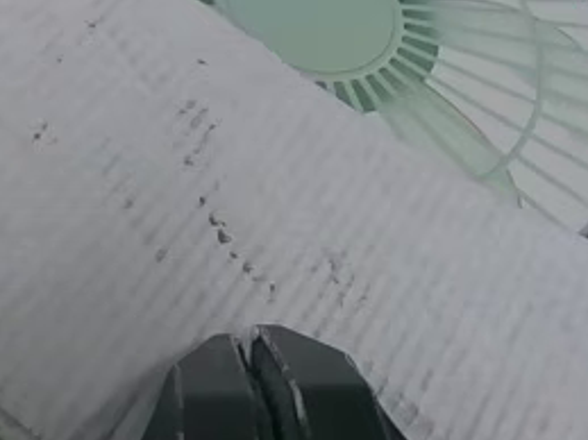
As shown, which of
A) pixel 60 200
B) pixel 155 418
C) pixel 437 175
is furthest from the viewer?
pixel 437 175

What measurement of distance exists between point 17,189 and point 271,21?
0.050 m

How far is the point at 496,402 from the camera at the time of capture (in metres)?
0.107

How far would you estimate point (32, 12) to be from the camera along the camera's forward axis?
0.388 feet

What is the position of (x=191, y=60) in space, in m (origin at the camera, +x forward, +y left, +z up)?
(0.124, 0.014, 0.022)

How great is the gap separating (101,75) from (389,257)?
0.044 meters

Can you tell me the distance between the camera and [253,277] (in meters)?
0.107

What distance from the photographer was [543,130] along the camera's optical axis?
0.140 m

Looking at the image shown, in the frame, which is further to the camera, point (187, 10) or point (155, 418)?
point (187, 10)

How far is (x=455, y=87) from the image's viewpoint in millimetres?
139

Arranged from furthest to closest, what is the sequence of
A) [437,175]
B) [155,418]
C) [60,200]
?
[437,175] > [60,200] > [155,418]

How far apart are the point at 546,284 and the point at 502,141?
0.081 feet

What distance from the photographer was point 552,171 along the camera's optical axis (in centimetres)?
13.5

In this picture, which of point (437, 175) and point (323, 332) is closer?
point (323, 332)

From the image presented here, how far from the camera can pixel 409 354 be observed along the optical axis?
0.107 m

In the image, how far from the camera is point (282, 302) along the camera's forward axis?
10.6cm

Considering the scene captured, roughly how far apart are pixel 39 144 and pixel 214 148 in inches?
0.88

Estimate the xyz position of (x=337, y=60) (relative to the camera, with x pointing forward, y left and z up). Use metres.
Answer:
(0.135, -0.006, 0.023)

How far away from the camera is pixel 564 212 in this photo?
0.131 meters

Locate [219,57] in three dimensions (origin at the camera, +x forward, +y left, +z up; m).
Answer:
(0.126, 0.011, 0.022)

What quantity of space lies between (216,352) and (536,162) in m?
0.062
